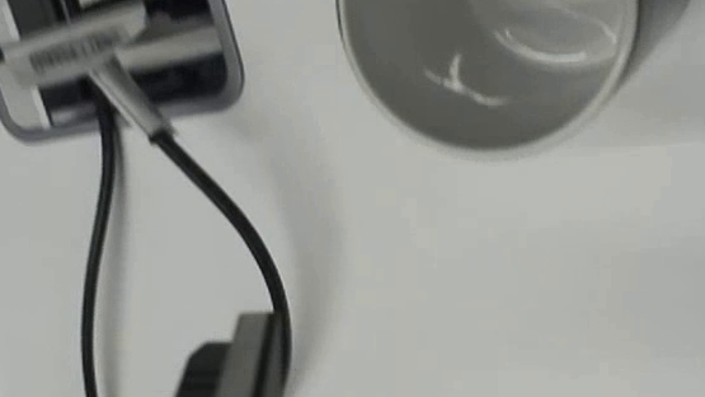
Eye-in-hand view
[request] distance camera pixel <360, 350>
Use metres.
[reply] Approximately 0.445 m.
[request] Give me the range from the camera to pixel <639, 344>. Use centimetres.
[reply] Roughly 37.1 cm.
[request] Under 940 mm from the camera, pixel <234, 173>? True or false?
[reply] True
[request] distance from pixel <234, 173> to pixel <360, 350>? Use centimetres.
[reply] I get 10.3 cm.
